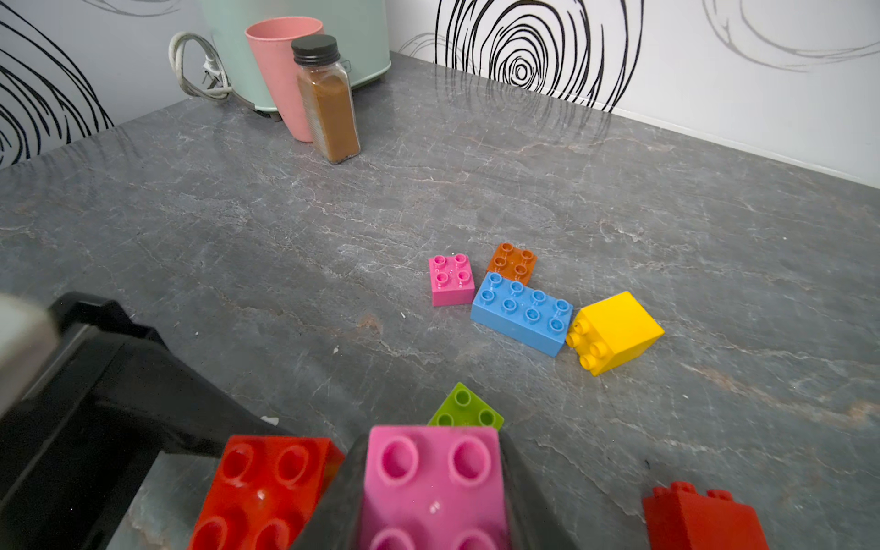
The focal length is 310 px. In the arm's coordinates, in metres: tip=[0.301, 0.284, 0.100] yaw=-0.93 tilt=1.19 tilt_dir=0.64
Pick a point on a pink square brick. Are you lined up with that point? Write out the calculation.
Pink square brick: at (432, 480)
Where the gripper would land if lowered straight down: (433, 449)
Error right in the image: about 0.000 m
Error up in the image: about -0.011 m
Image right, in the arm's axes = (cos(yaw), sin(yaw)) = (cos(-0.93), sin(-0.93)) = (0.598, -0.802)
Image up, in the arm's axes = (-sin(yaw), cos(yaw)) = (0.802, 0.598)
Move = error right * image right + error up * image up = 0.000 * (0.598, -0.802) + (-0.011) * (0.802, 0.598) = (-0.009, -0.007) m
Target = tip + move = (0.301, 0.284) + (-0.009, -0.007) = (0.292, 0.277) m
Length of the move = sqrt((-0.009)^2 + (-0.007)^2) = 0.011 m
Lined up (within 0.02 m)? 0.011 < 0.02, so yes
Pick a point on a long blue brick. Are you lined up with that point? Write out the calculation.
Long blue brick: at (533, 317)
Where the gripper would land if lowered straight down: (433, 449)
Error right in the image: about 0.067 m
Error up in the image: about 0.093 m
Image right, in the arm's axes = (cos(yaw), sin(yaw)) = (cos(-0.93), sin(-0.93)) = (0.598, -0.802)
Image up, in the arm's axes = (-sin(yaw), cos(yaw)) = (0.802, 0.598)
Move = error right * image right + error up * image up = 0.067 * (0.598, -0.802) + 0.093 * (0.802, 0.598) = (0.115, 0.002) m
Target = tip + move = (0.301, 0.284) + (0.115, 0.002) = (0.416, 0.286) m
Length of the move = sqrt(0.115^2 + 0.002^2) = 0.115 m
Lined up (within 0.02 m)? 0.115 >= 0.02, so no
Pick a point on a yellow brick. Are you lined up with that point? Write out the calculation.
Yellow brick: at (612, 331)
Where the gripper would land if lowered straight down: (433, 449)
Error right in the image: about 0.109 m
Error up in the image: about 0.076 m
Image right, in the arm's axes = (cos(yaw), sin(yaw)) = (cos(-0.93), sin(-0.93)) = (0.598, -0.802)
Image up, in the arm's axes = (-sin(yaw), cos(yaw)) = (0.802, 0.598)
Move = error right * image right + error up * image up = 0.109 * (0.598, -0.802) + 0.076 * (0.802, 0.598) = (0.126, -0.042) m
Target = tip + move = (0.301, 0.284) + (0.126, -0.042) = (0.427, 0.242) m
Length of the move = sqrt(0.126^2 + (-0.042)^2) = 0.133 m
Lined up (within 0.02 m)? 0.133 >= 0.02, so no
